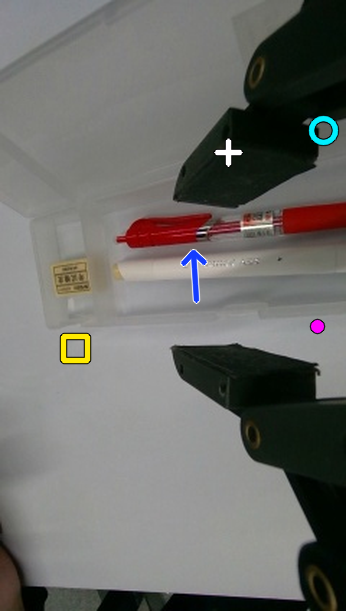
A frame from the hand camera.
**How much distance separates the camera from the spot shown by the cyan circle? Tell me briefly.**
About 13.3 cm from the camera.

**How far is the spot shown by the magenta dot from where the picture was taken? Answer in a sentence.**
That's 15.5 cm.

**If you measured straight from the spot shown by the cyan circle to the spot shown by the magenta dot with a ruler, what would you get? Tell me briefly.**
Straight line: 8.8 cm.

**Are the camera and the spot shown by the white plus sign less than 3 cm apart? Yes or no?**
no

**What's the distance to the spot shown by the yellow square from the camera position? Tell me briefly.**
About 22.5 cm.

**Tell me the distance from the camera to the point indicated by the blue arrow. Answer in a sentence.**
The point indicated by the blue arrow sits about 17.7 cm away.

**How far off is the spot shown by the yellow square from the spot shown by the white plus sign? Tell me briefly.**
About 18.6 cm, straight-line.

